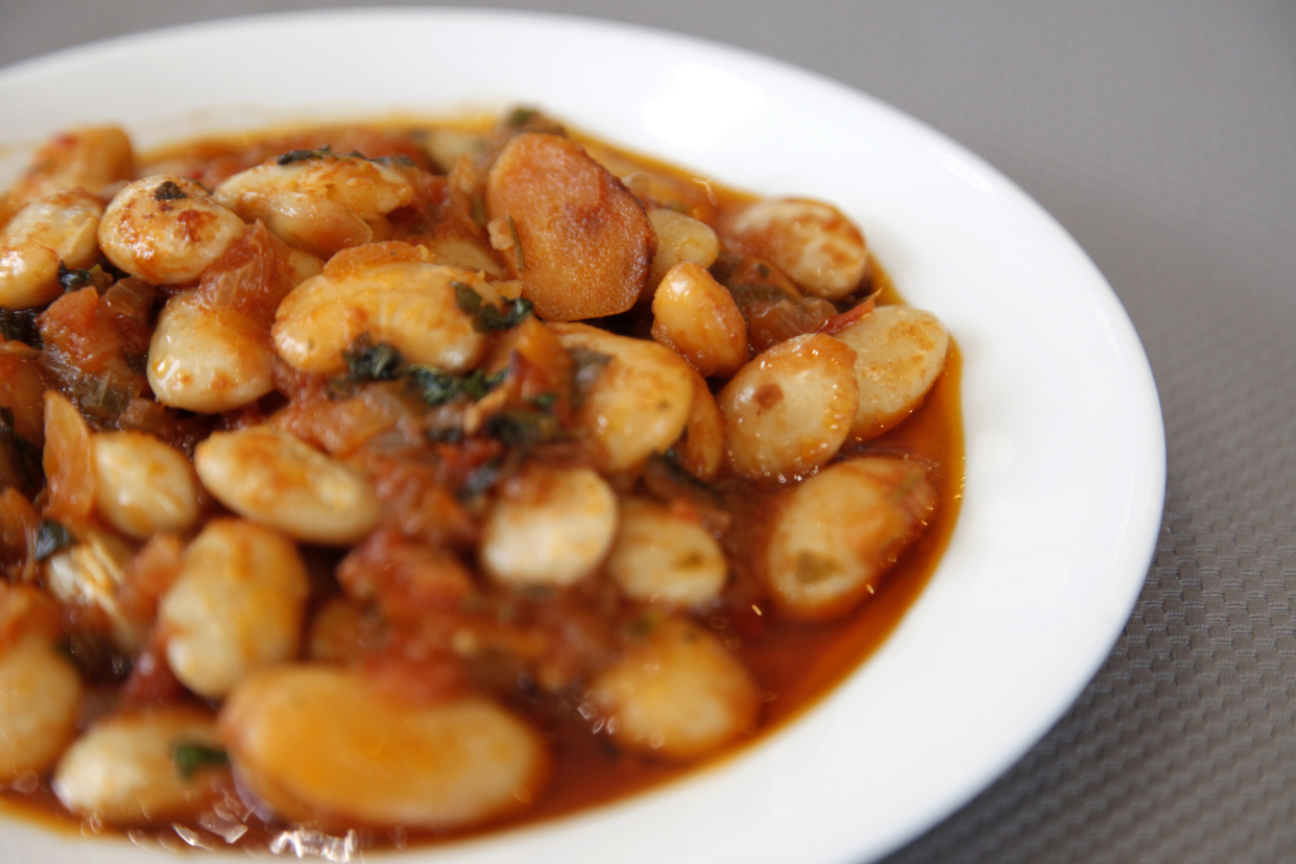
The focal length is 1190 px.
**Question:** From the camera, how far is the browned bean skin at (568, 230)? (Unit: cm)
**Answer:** Approximately 15.6 cm.

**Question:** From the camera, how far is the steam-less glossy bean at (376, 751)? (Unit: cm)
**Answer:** Approximately 10.9 cm.

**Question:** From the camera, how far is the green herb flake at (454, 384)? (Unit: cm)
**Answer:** Approximately 13.2 cm.

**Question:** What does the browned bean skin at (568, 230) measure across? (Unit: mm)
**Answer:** I'd estimate 18 mm.

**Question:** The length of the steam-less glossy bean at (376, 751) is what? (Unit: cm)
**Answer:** It's about 3.0 cm long.

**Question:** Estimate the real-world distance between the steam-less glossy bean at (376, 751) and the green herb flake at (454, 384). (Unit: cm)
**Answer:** Somewhere around 4.1 cm.

